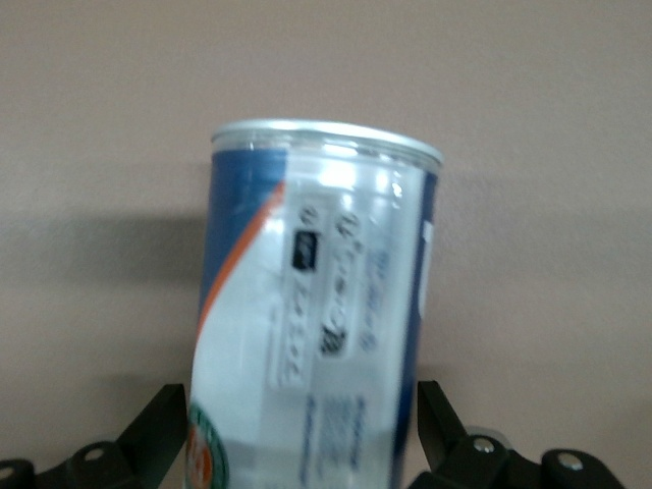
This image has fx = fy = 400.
(1) Please determine whether the point at x=598, y=128 is closer to the camera than the can seen at x=315, y=305.
Solution: No
(2) please estimate depth for the point at x=29, y=78
(in mm) No need to be exact.
Solution: 162
(3) The point at x=391, y=309 is less than 50 mm from camera, true?
Solution: No
(4) The point at x=379, y=110 is how far from the camera in mm? No need to be exact.
Solution: 167
(5) What's the depth to the point at x=534, y=239 in mm? No need to be exact.
Solution: 172
(6) Please estimate how far the can seen at x=315, y=305 lies from the point at x=111, y=415. (in mm) No need to be exact.
Solution: 129
(7) Please estimate how far the point at x=29, y=78 lies from the point at x=460, y=313. (in mm) No need to be exact.
Solution: 208
(8) distance from camera to the point at x=111, y=415 in mm? No need to be exact.
Solution: 171
